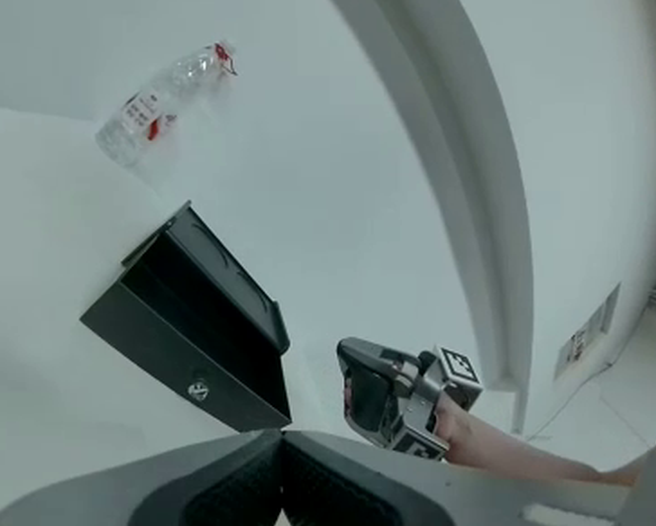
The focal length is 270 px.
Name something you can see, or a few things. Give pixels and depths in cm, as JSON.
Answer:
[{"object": "box", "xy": [193, 323], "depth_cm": 29.8}]

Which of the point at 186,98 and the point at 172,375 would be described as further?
the point at 186,98

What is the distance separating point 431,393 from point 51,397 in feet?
1.147

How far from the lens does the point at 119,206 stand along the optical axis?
13.38 inches

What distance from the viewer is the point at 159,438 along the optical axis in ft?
0.525

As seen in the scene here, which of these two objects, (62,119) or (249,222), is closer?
(62,119)

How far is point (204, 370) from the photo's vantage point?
20.8 cm

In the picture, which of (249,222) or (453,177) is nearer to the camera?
(249,222)

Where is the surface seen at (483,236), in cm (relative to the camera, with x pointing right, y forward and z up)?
(48.8, 83.1, 9.0)

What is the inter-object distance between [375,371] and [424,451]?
4.25 inches

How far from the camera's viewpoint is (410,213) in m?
0.726

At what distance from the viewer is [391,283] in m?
0.787

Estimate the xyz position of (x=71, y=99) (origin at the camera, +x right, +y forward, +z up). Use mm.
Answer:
(-494, 371, 363)

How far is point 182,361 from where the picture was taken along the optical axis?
0.651 feet

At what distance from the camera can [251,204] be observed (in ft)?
1.968

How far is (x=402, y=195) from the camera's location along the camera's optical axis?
2.305ft

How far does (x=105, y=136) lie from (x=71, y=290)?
37.3 centimetres

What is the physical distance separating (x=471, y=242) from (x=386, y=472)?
0.874 m
